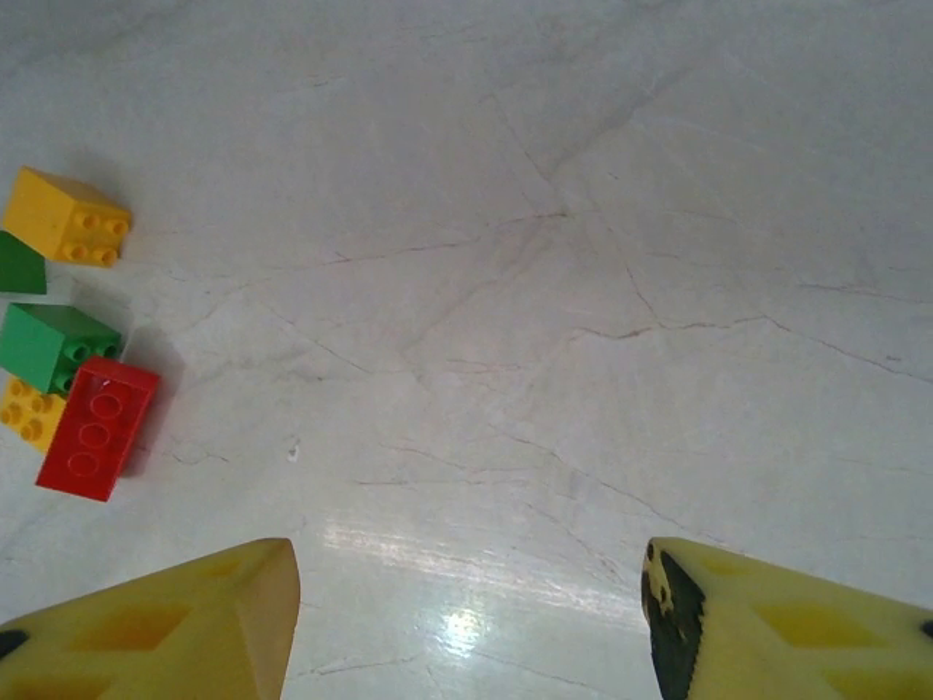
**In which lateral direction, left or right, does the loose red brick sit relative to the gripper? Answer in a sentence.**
Measured against the claw, the loose red brick lies left.

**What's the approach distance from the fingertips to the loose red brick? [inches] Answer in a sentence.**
In the pointing direction, the distance still to close between the jaws and the loose red brick is 6 in.

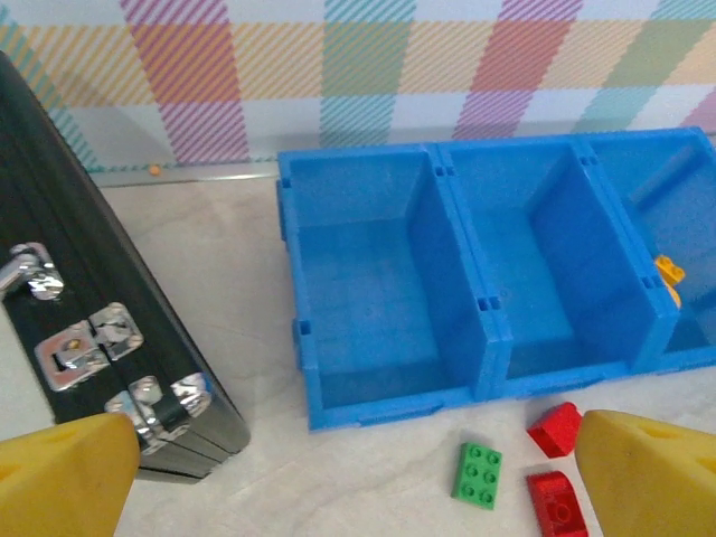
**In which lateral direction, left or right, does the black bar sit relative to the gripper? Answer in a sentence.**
Measured against the claw, the black bar lies left.

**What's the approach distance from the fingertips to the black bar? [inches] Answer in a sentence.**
In the pointing direction, the distance still to close between the jaws and the black bar is 5 in.

